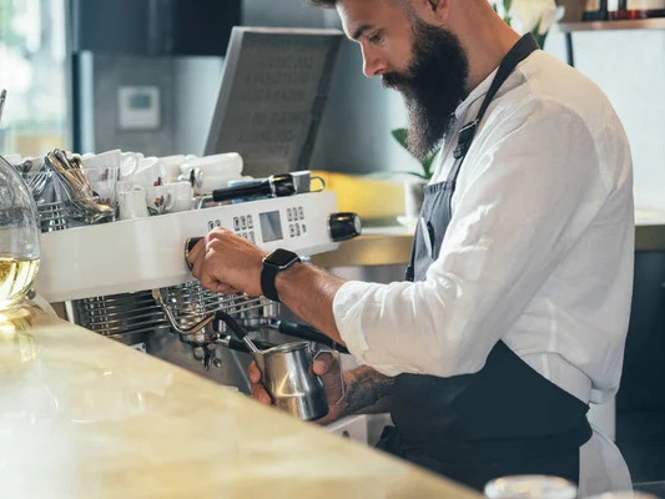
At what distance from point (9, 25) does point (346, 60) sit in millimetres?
1301

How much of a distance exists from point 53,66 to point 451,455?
9.68 ft

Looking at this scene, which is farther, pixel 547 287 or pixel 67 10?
pixel 67 10

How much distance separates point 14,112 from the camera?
4.13m

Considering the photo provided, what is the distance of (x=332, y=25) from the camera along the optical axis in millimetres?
3772

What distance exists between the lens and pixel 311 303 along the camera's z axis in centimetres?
171

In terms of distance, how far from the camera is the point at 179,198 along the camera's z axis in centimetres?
181

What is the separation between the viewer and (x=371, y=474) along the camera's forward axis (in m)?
0.66

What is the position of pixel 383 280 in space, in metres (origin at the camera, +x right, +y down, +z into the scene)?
(0.13, 0.08, 2.91)

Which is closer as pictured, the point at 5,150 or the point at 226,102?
the point at 226,102

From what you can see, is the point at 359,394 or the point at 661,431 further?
the point at 661,431

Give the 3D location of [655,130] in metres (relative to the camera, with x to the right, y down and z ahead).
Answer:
(0.97, -0.36, 3.34)

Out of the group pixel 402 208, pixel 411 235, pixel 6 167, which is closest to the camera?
pixel 6 167

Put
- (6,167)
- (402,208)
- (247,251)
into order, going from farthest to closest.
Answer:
(402,208) > (247,251) > (6,167)

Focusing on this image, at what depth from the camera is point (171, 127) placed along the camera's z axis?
13.8ft

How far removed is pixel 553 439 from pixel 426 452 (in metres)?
0.20

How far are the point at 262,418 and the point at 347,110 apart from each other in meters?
3.07

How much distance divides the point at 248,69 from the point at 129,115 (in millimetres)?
1200

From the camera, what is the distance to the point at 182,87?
13.8ft

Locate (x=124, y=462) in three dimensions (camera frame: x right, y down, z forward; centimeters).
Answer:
(-14, 14, 73)

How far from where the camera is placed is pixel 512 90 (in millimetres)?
1664

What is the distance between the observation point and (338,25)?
3739 millimetres

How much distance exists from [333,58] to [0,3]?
156 cm
